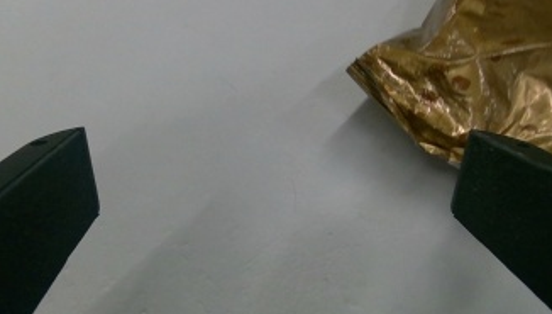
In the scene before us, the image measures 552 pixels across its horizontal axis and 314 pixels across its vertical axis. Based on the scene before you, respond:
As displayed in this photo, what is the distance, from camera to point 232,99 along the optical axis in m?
0.152

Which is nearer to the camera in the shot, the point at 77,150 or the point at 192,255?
the point at 77,150

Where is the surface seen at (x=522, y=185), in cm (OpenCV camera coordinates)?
(4.8, 0.6, 7.5)

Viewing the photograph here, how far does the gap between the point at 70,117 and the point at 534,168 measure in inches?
6.19

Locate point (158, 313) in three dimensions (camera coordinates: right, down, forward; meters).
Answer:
(-0.036, 0.047, 0.109)

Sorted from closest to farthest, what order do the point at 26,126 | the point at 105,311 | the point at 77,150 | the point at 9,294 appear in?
the point at 9,294, the point at 77,150, the point at 105,311, the point at 26,126

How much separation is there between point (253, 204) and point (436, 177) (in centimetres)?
6.4

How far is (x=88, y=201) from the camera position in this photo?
8.4cm

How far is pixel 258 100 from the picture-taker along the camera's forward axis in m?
0.151

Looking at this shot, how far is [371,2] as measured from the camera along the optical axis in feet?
0.588

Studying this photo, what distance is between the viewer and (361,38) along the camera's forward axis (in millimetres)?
167

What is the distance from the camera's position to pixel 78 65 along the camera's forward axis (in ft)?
0.541

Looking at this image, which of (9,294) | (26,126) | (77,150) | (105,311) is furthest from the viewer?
(26,126)

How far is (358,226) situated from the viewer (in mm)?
123

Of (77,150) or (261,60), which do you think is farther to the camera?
(261,60)

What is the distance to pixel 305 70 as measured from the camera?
0.159 metres

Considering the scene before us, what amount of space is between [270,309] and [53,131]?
4.46 inches

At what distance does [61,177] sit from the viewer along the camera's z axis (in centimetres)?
7.4

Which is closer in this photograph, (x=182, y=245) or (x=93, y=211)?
(x=93, y=211)

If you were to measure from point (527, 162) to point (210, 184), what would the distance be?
0.093 m

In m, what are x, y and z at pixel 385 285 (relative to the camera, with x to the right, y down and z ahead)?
(0.033, 0.039, 0.114)

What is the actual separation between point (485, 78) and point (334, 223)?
61 mm

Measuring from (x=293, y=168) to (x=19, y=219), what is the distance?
9.0 centimetres
